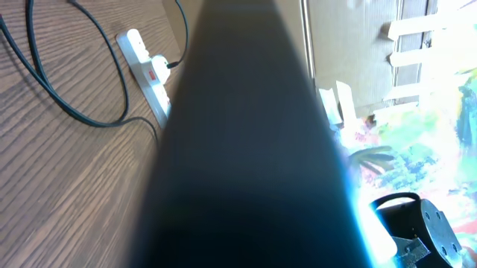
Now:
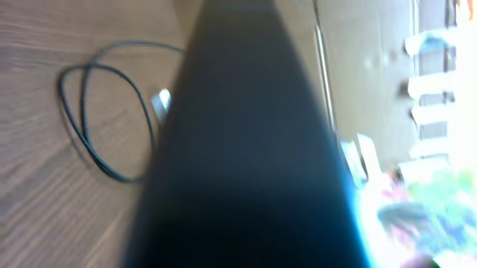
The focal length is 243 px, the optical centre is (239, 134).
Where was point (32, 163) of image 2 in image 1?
out of view
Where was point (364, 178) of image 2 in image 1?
[339, 122]
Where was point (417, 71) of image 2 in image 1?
[399, 13]
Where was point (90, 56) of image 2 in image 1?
out of view
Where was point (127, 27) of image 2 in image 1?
out of view
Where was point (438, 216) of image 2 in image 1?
[403, 157]
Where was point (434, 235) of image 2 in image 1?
[398, 174]
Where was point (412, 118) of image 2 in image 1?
[389, 63]
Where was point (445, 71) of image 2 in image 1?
[426, 14]
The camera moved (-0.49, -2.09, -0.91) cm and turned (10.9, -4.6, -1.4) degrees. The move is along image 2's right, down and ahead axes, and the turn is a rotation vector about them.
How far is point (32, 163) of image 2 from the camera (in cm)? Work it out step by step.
Match in image 1: out of view, so can't triangulate
Estimated depth ≈ 22.5 cm
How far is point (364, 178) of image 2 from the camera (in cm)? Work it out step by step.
Match in image 1: (339, 122)
Lens distortion: small
Without the rotation = (339, 122) rotated by (-10.9, 4.6, 1.4) degrees = (364, 172)
Shift in y = 172 - 178 = -6 px, too small to triangulate
Estimated depth ≈ 100.3 cm
